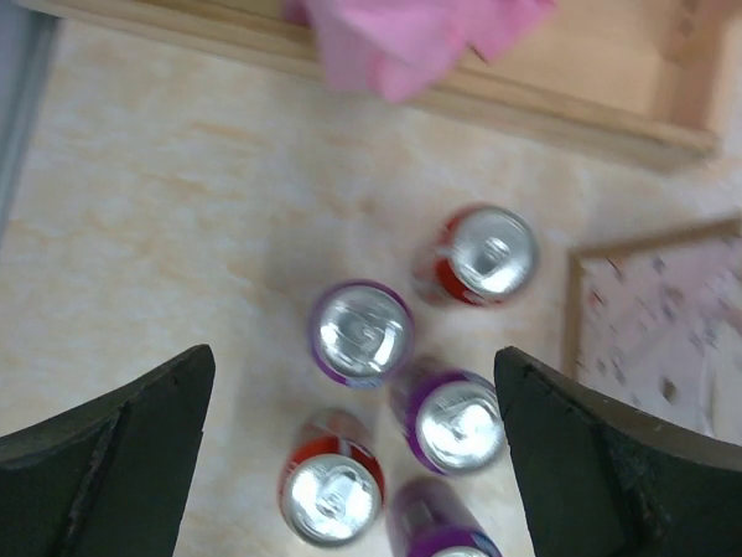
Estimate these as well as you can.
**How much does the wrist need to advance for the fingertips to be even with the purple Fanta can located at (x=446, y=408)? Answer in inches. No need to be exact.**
approximately 2 in

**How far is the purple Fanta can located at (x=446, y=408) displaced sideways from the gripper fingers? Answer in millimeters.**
right 54 mm

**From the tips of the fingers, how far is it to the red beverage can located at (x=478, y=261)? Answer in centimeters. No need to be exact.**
approximately 16 cm

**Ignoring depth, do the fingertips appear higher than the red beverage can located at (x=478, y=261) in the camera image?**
no

